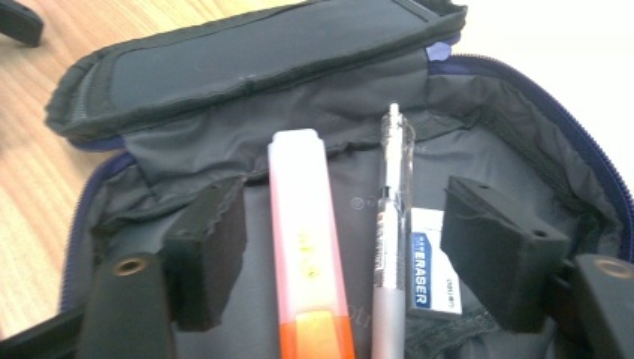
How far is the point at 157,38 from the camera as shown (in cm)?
20.4

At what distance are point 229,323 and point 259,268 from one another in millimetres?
24

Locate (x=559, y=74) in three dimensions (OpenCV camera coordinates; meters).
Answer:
(0.156, -0.067, 0.206)

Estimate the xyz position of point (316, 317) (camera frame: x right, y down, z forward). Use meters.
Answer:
(0.000, 0.047, 0.110)

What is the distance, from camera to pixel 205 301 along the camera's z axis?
0.068m

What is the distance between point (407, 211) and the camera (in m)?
0.140

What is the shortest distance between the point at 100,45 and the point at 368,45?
0.617 feet

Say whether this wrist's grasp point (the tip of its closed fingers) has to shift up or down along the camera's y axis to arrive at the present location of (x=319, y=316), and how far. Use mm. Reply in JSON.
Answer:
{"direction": "down", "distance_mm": 40}

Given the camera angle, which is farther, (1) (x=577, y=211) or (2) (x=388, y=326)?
(1) (x=577, y=211)

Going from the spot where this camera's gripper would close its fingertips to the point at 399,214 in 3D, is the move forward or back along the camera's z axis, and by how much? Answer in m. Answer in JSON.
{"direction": "forward", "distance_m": 0.024}

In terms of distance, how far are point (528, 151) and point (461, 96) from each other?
43mm

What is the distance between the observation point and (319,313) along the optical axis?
0.362 ft

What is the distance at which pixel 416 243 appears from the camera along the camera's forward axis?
13.2 centimetres

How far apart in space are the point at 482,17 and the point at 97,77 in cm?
25.6

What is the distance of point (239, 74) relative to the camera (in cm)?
15.8

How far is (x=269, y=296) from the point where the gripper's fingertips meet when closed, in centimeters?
5.3

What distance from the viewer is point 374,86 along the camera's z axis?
0.167 meters

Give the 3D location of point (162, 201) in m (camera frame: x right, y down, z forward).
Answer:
(-0.071, 0.010, 0.150)

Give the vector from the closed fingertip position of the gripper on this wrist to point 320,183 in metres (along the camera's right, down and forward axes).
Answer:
(-0.007, -0.005, 0.023)

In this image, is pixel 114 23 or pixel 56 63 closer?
pixel 56 63

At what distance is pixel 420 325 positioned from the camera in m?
0.125

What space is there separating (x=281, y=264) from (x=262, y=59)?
0.105 meters

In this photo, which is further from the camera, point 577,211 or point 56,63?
point 56,63

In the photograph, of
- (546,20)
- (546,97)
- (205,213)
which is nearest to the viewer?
(205,213)

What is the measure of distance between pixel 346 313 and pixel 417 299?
28 millimetres

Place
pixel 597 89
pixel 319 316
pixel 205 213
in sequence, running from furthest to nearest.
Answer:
1. pixel 597 89
2. pixel 319 316
3. pixel 205 213

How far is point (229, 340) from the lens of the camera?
122mm
